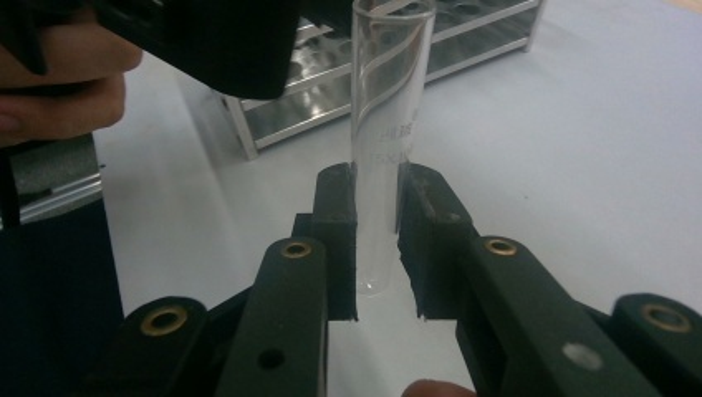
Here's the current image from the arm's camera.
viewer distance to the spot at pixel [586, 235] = 7.3in
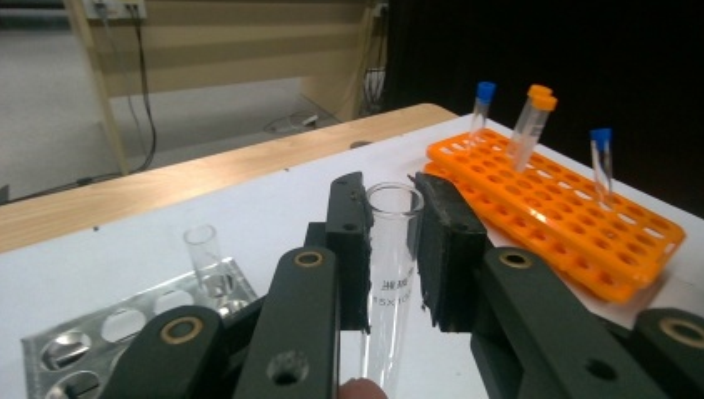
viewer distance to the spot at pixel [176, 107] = 79.8in
